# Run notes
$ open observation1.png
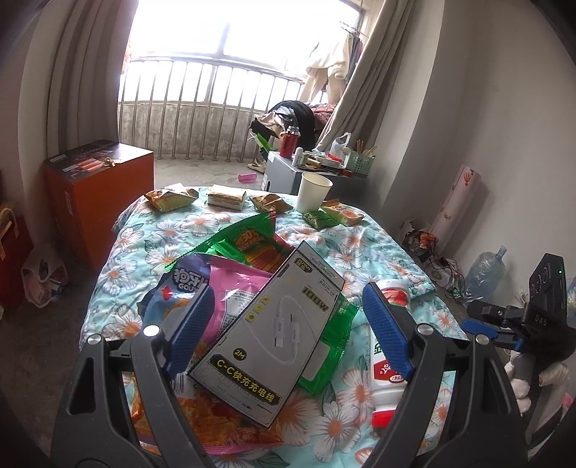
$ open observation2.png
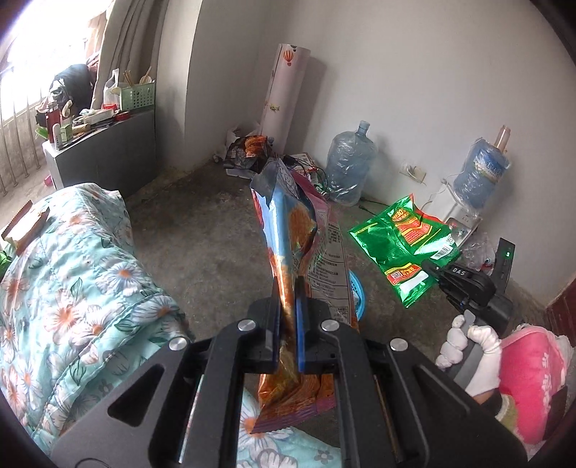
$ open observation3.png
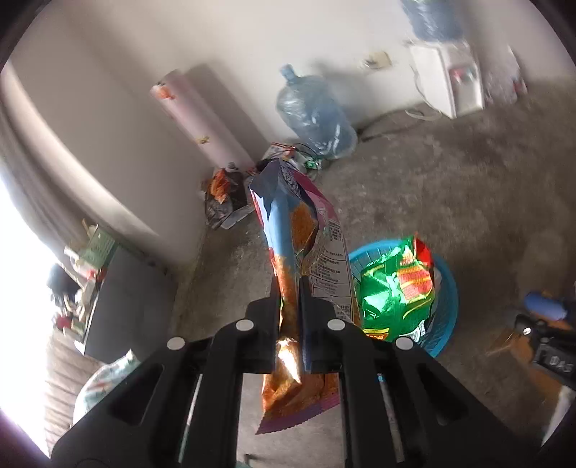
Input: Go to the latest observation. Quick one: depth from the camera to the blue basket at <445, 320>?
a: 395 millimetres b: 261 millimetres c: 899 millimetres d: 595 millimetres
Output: b
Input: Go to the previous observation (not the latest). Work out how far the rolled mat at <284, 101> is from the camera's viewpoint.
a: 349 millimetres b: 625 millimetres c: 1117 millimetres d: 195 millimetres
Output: c
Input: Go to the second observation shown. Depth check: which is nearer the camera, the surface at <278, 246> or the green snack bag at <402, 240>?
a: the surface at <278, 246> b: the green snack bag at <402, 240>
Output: a
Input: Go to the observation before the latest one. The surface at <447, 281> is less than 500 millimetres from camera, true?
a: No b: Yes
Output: b
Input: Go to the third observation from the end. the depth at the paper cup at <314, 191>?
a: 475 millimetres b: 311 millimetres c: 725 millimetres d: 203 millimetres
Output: a
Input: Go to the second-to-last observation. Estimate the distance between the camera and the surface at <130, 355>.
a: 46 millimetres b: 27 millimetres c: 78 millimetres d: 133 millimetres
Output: d
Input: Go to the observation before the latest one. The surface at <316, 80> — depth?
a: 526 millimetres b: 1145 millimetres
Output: b
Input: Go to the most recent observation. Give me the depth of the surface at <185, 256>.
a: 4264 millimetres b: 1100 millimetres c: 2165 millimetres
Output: b
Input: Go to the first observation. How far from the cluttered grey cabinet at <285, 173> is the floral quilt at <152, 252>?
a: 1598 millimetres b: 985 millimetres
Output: b
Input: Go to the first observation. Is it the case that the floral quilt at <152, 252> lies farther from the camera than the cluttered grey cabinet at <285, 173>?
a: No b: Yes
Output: a
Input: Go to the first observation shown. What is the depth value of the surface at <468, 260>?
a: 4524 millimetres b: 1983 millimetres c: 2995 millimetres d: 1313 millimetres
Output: d
